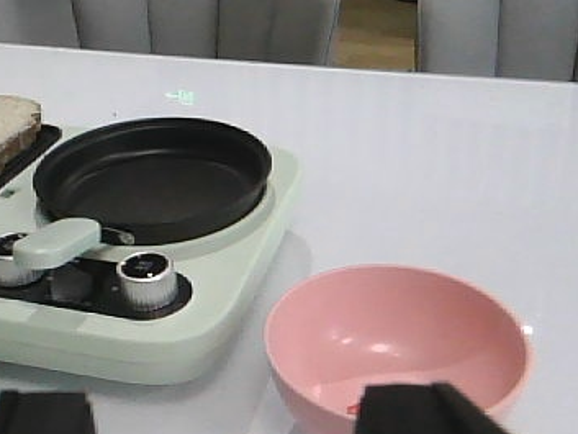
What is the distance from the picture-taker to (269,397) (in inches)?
18.10

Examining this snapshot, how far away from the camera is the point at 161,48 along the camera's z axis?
144.6cm

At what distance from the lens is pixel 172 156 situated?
61.2 cm

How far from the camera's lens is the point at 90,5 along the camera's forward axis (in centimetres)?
136.8

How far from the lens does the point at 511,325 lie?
42.4 cm

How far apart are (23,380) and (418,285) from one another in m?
0.240

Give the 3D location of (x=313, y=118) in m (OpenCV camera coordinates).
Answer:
(0.024, -0.099, 0.811)

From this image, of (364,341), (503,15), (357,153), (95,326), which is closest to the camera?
(95,326)

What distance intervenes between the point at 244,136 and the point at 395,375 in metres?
0.220

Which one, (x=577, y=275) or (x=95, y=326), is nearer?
(x=95, y=326)

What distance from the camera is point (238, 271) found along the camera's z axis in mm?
469

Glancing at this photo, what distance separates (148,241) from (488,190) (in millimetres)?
312

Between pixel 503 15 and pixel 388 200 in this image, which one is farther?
pixel 503 15

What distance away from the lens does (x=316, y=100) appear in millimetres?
850

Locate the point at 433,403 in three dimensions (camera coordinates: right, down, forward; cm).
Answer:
(1.9, 2.5, 10.8)

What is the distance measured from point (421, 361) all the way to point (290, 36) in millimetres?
943

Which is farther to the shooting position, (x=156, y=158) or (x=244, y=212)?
(x=156, y=158)

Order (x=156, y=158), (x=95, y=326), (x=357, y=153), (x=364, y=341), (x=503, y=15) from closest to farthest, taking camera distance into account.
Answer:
(x=95, y=326) < (x=364, y=341) < (x=156, y=158) < (x=357, y=153) < (x=503, y=15)

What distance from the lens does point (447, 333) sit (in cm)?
45.7

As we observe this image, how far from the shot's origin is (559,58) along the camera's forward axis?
1.296 metres

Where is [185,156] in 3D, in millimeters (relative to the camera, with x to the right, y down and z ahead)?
(-79, -47, 611)

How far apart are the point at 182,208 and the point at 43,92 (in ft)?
1.402

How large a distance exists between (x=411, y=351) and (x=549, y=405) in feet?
0.254
